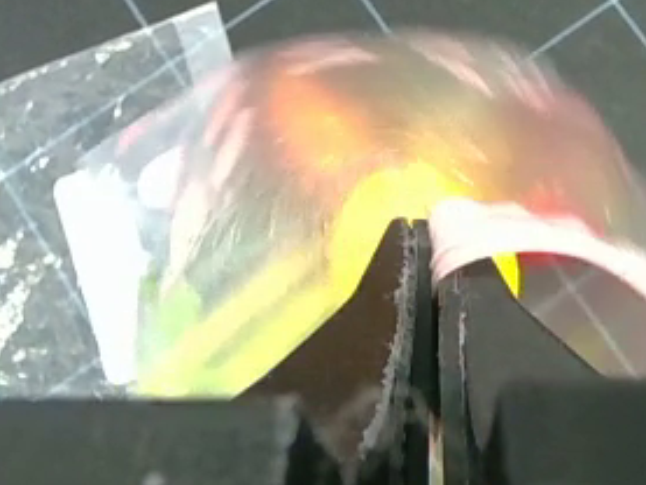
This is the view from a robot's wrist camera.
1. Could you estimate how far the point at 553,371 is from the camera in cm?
From the lens, the point at 553,371 is about 8.4 centimeters away.
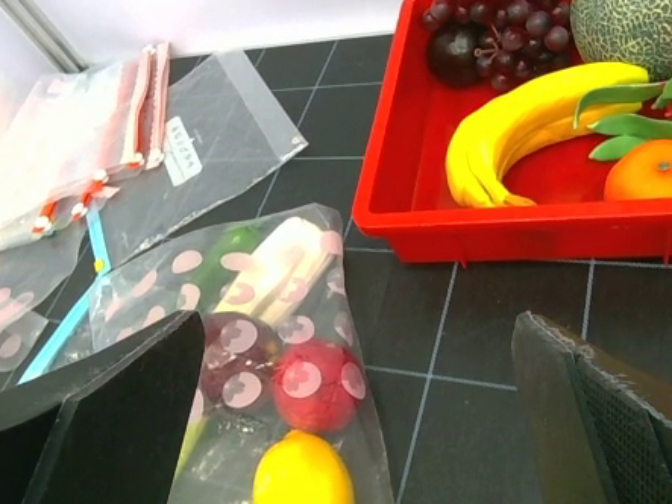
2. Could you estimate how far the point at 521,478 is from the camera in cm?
From the lens, the point at 521,478 is about 37.2 centimeters away.
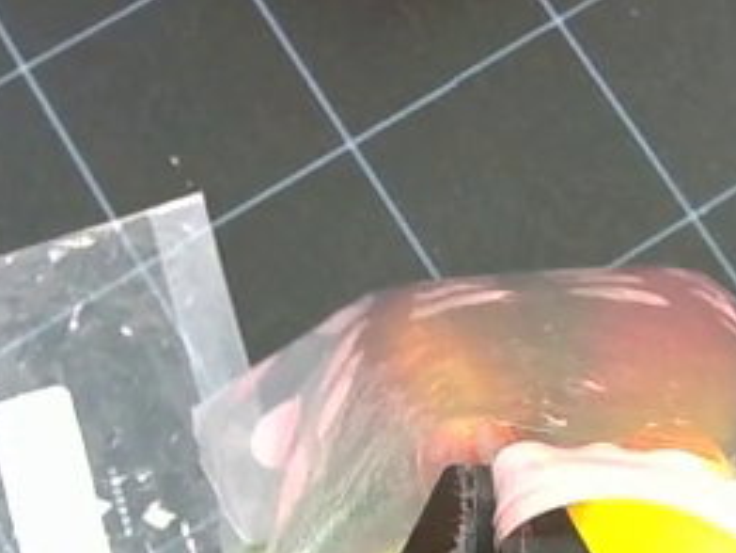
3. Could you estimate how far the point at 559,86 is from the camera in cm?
From the lens, the point at 559,86 is about 49.2 centimeters away.
